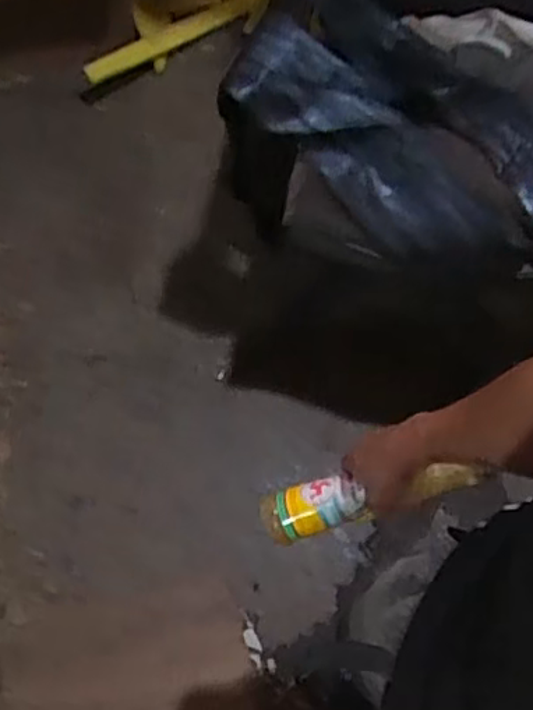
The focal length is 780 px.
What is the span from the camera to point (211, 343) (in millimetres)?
1650

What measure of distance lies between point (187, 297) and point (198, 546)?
0.573 metres

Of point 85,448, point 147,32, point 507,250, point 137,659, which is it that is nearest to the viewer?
point 507,250

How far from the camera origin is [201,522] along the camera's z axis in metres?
1.521

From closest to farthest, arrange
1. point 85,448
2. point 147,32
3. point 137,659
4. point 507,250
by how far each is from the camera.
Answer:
1. point 507,250
2. point 137,659
3. point 85,448
4. point 147,32

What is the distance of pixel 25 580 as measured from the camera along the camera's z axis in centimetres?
139.6

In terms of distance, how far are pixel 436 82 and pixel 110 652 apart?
1117 mm

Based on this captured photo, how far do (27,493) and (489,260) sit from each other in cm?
91.9

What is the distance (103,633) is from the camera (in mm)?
1397

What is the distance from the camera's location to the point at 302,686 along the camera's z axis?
1.347m

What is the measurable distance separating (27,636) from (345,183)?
0.956m

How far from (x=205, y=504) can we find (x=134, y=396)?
0.263 metres

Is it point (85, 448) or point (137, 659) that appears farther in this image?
point (85, 448)

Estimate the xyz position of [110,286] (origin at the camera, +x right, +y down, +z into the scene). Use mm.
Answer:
(-346, -151, 1710)

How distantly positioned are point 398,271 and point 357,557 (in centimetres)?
57.3

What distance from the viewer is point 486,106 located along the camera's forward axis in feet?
4.056

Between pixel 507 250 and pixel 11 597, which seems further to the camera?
pixel 11 597

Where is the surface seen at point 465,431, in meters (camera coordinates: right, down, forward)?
(0.164, 0.064, 0.662)

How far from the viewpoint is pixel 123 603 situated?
142.7cm

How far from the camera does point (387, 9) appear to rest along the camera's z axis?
1332 millimetres

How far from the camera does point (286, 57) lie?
1156mm

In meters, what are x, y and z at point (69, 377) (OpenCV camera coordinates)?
(-0.409, 0.047, 1.583)

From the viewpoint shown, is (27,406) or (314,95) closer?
(314,95)
